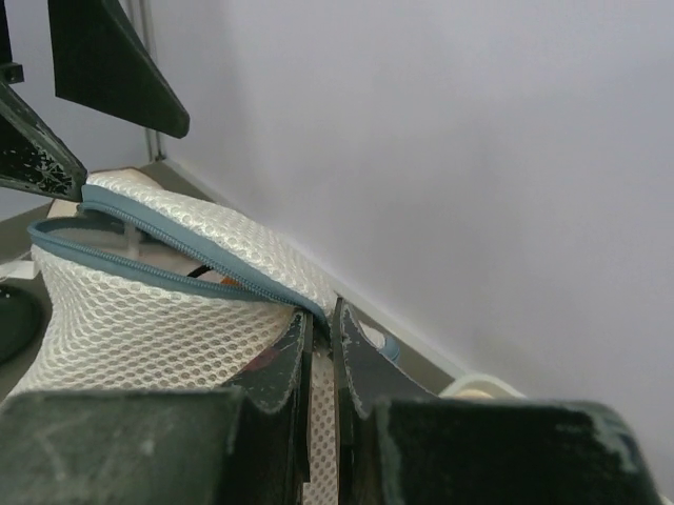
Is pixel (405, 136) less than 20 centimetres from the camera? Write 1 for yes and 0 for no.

0

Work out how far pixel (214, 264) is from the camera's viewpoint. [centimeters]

13.2 centimetres

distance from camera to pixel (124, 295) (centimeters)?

13.5 centimetres

